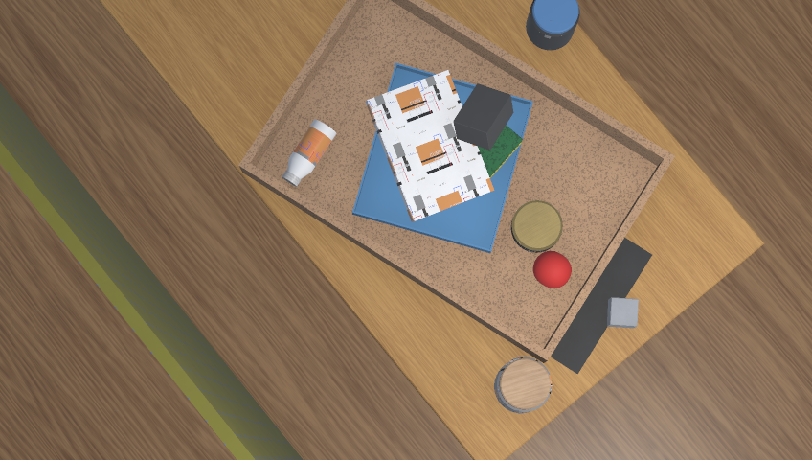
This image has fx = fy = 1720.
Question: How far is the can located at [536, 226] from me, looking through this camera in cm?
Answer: About 286 cm.

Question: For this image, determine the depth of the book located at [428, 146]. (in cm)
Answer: About 283 cm.

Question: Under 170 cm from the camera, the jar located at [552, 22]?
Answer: No.

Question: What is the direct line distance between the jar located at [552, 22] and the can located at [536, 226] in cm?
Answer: About 34 cm.

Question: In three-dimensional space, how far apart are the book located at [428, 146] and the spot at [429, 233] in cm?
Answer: About 15 cm.

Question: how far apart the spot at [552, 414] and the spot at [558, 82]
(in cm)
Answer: About 56 cm.

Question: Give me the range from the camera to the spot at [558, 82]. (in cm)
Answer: About 294 cm.

